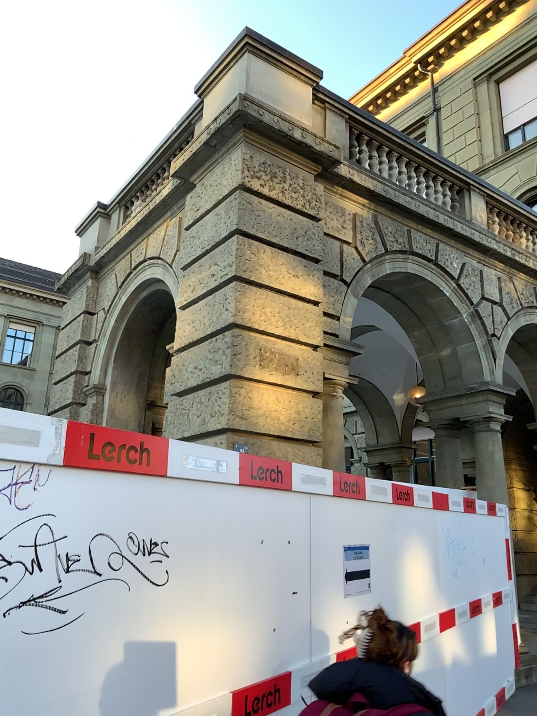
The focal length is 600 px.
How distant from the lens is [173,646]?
2.25m

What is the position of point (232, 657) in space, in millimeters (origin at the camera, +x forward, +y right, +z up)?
(2574, -152, -1325)

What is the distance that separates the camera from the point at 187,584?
7.82ft

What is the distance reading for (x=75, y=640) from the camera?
1884 mm

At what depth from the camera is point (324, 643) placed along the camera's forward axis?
327 centimetres

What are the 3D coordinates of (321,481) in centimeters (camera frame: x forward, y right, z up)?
(347, 32, -76)

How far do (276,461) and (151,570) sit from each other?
1059 mm

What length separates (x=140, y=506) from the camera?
87.3 inches

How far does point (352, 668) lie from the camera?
73.5 inches

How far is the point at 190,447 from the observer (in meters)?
2.48

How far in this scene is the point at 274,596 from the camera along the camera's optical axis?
2.93 meters

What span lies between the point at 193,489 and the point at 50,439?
773 millimetres

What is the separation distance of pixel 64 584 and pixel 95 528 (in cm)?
20

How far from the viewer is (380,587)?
4137mm

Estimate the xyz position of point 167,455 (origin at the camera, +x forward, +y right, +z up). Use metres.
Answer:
(2.38, -0.40, -0.42)
